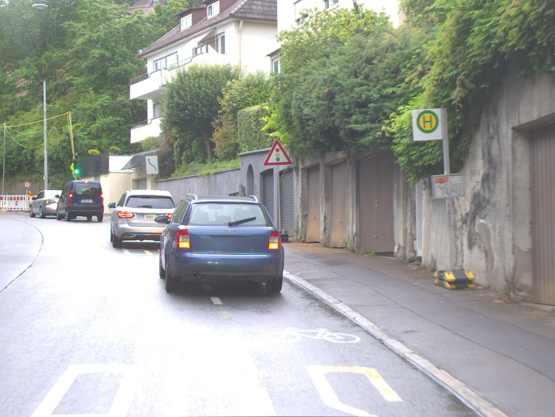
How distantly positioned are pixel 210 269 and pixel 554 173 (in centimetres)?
485

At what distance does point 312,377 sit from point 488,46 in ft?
22.2

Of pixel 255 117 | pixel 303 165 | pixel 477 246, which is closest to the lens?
pixel 477 246

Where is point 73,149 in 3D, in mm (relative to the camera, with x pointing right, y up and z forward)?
(-13344, 3787, 77567)

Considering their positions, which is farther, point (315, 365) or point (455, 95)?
point (455, 95)

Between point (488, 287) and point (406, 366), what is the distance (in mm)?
6795

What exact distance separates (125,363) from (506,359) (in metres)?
3.39

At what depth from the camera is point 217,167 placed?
49470 millimetres

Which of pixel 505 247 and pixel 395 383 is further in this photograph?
pixel 505 247

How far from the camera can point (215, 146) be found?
54.3 meters

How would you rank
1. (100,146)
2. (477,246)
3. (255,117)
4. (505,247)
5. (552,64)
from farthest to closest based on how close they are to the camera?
(100,146) > (255,117) > (477,246) > (505,247) > (552,64)

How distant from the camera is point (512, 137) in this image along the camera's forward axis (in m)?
16.1

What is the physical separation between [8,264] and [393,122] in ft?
26.5

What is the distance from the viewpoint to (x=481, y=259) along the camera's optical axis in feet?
57.8

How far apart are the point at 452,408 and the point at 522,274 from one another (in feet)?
24.2

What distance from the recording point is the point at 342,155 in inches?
1141

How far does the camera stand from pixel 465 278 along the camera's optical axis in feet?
56.3

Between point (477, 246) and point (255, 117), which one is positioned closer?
point (477, 246)

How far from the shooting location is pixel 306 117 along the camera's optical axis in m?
26.6

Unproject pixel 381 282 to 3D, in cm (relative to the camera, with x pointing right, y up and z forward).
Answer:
(167, -118, 1904)

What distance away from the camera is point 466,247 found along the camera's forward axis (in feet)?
60.6

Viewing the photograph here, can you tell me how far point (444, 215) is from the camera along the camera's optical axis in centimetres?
1994

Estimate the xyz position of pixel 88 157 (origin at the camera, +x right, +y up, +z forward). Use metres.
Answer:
(-11.29, 3.03, 70.84)
